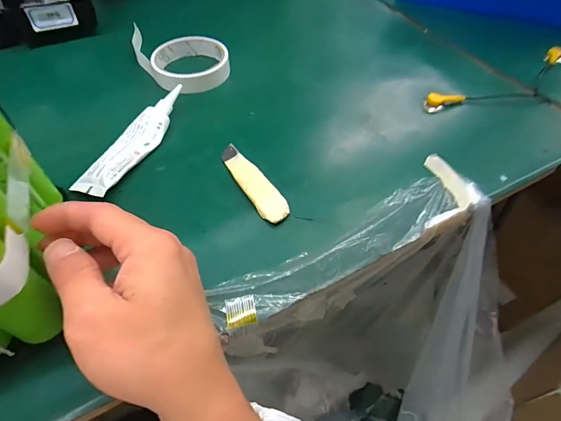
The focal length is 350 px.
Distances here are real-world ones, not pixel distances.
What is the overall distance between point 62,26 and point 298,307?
0.46 metres

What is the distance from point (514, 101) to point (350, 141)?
227 millimetres

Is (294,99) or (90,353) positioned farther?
(294,99)

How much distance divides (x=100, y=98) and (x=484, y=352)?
0.60 m

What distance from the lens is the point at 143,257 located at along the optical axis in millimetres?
173

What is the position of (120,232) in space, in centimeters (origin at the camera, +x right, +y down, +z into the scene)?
(-8.3, 1.1, 18.2)

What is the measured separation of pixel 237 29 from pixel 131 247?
503 millimetres

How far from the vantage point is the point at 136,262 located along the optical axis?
0.565 feet

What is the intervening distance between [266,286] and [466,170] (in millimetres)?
303

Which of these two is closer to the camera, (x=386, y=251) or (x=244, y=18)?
(x=386, y=251)

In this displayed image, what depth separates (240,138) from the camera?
2.016 feet

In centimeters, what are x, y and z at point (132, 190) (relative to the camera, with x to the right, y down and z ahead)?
(-13.1, -1.7, 30.9)

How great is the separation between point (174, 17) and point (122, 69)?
0.12 meters

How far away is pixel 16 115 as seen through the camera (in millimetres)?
471

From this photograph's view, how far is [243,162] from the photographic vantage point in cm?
32.4

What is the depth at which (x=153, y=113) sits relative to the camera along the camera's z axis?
345 millimetres

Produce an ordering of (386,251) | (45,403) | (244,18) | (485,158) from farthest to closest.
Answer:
(244,18) → (485,158) → (386,251) → (45,403)

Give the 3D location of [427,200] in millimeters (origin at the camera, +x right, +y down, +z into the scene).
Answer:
(121, -8, 290)

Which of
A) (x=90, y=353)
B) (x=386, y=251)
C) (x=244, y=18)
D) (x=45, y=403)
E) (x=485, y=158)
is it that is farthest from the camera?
(x=244, y=18)

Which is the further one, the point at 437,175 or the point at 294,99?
the point at 294,99

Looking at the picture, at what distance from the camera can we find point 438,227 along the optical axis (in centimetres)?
29.0

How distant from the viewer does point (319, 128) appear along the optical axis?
1.911 feet

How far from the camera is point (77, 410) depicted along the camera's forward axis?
20.6cm
